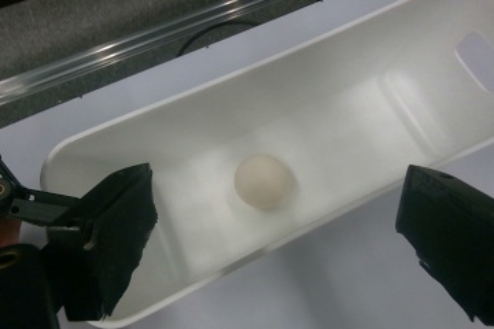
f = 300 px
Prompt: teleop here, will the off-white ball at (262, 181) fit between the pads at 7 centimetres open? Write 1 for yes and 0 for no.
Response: 1

